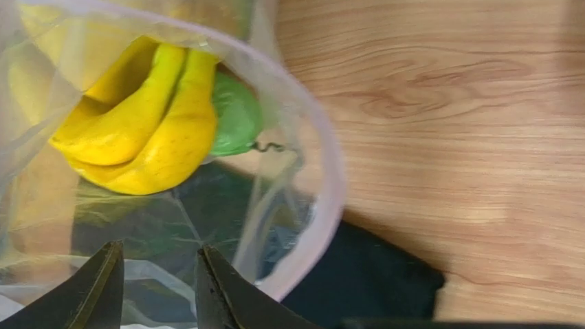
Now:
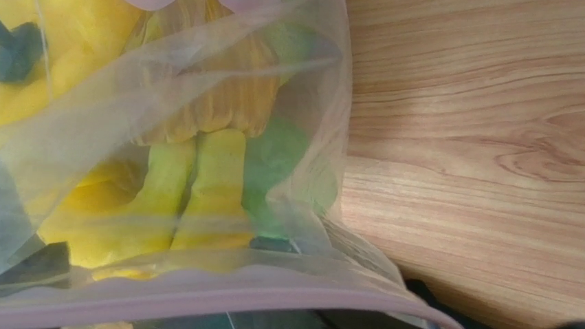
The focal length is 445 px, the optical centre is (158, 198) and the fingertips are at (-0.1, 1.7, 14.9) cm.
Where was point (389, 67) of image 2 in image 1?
[298, 48]
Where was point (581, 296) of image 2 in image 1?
[413, 196]
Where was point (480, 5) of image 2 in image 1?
[346, 9]
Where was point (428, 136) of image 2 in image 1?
[322, 94]
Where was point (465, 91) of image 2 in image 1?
[341, 63]
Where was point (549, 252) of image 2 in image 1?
[394, 168]
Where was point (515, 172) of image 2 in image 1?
[372, 114]
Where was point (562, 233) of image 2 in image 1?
[400, 153]
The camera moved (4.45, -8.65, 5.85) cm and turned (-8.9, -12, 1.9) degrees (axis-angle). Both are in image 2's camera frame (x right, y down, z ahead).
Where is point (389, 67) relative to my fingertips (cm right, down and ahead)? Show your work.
Same point in image 1: (298, 48)
Lens distortion: small
Corrected for the turn = (298, 48) rotated by (8.9, 12, -1.9) degrees = (418, -61)
Parallax in y = -61 - 67 = -128 px
Pixels from centre = -61 - 198 = -259 px
Depth = (focal length * move down - pixels from centre * move ahead) / parallax = (445 * (-8.65) - (-259) * 5.85) / (-128) = (-3849.25 - (-1515.15)) / (-128) = -2334.1 / (-128) = 18.2 cm
Right of the camera ~ 9.6 cm
Down from the camera ~ -5.4 cm
Offset = (right, down, depth) - fingertips = (9.6, -5.4, 18.2) - (-0.1, 1.7, 14.9) = (9.7, -7.1, 3.3) cm
Would the fingertips close on that exact spot? no
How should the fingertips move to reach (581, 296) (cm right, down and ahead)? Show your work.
Same point in image 1: (413, 196)
Lens distortion: small
Corrected for the turn = (413, 196) rotated by (8.9, 12, -1.9) degrees = (560, 108)
Parallax in y = 108 - 296 = -188 px
Pixels from centre = 108 - 198 = -90 px
Depth = (focal length * move down - pixels from centre * move ahead) / parallax = (445 * (-8.65) - (-90) * 5.85) / (-188) = (-3849.25 - (-526.5)) / (-188) = -3322.75 / (-188) = 17.7 cm
Right of the camera ~ 17.1 cm
Down from the camera ~ 4.0 cm
Offset = (right, down, depth) - fingertips = (17.1, 4.0, 17.7) - (-0.1, 1.7, 14.9) = (17.2, 2.3, 2.8) cm
Would the fingertips close on that exact spot? no
